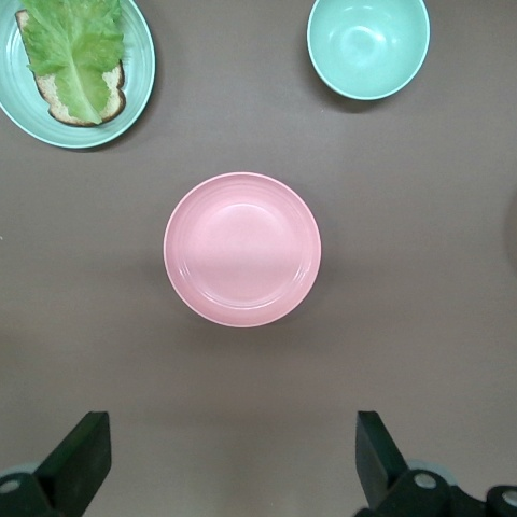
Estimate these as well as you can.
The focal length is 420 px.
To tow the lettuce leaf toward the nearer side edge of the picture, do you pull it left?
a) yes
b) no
a) yes
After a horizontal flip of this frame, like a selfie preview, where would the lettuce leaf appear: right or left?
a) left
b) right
b) right
